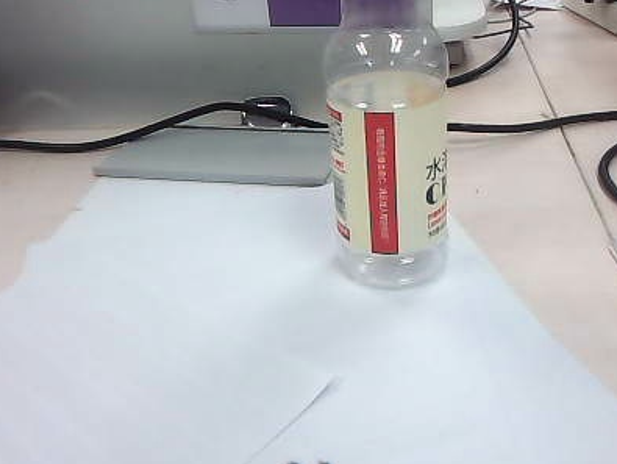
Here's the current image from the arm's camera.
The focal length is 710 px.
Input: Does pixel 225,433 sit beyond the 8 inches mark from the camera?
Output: Yep.
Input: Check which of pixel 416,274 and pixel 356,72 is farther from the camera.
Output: Pixel 416,274.
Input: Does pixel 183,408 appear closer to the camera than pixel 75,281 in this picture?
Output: Yep.
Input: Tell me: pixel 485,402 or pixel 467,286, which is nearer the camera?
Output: Pixel 485,402.
